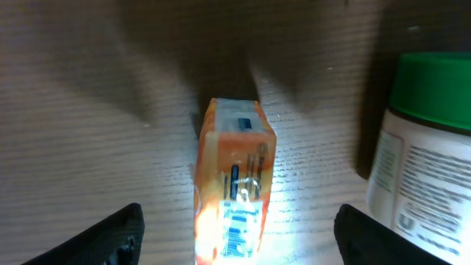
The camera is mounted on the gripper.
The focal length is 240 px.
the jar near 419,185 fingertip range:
7.5 cm
